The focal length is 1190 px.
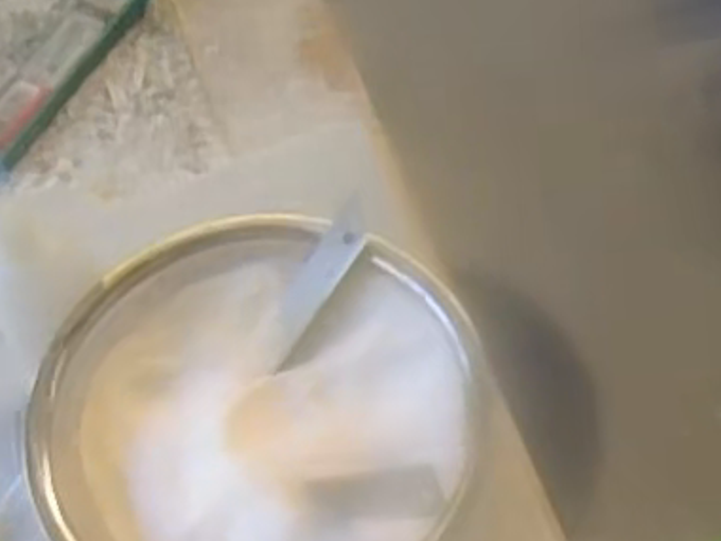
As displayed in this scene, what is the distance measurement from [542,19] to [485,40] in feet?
0.27

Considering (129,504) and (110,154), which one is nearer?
(129,504)

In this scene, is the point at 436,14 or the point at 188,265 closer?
the point at 188,265

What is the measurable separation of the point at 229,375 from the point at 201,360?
0.039 feet

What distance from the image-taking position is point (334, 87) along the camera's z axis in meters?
0.54

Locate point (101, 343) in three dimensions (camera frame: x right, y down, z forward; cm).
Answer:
(-9.2, 2.6, 42.7)

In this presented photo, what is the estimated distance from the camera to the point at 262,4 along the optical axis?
558 millimetres

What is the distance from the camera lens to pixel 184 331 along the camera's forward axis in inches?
17.04

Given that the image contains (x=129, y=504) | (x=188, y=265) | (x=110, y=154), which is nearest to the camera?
(x=129, y=504)

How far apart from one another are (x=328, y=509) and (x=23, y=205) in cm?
20.3

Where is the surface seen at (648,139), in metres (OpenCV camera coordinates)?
(0.382, -0.175, 1.585)

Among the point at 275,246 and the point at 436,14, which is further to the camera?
the point at 436,14

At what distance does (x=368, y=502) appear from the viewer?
0.38 meters

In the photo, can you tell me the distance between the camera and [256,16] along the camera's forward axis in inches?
21.86

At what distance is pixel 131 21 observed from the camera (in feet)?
1.81

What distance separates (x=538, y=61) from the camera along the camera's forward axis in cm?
166.2

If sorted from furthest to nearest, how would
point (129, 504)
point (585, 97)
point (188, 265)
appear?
point (585, 97) → point (188, 265) → point (129, 504)

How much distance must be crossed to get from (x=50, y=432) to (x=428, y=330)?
0.437 ft

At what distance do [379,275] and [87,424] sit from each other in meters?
0.11

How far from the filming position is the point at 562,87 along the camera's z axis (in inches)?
64.90

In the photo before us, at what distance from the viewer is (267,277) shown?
1.447 ft

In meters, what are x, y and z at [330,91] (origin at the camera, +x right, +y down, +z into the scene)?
(-0.013, -0.080, 0.539)

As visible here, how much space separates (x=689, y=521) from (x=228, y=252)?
906mm
